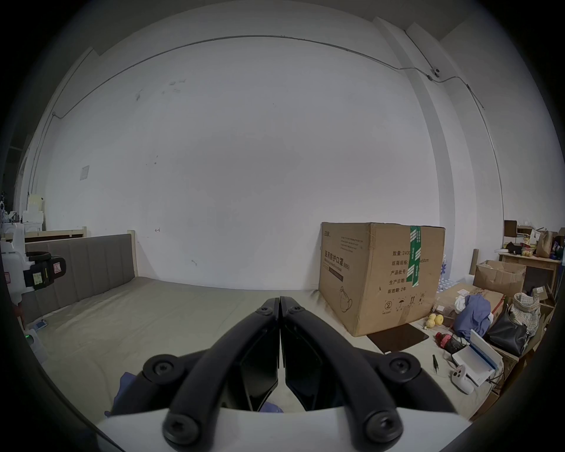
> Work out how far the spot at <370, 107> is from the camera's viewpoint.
It's about 115.9 centimeters away.
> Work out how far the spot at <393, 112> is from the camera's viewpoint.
It's about 117.4 centimeters away.
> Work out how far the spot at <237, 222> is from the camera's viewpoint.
It's about 111.9 centimeters away.
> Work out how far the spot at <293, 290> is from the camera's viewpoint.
It's about 115.1 centimeters away.
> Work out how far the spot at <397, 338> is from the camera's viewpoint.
It's about 50.7 centimeters away.
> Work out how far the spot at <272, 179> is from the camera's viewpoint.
It's about 113.0 centimeters away.
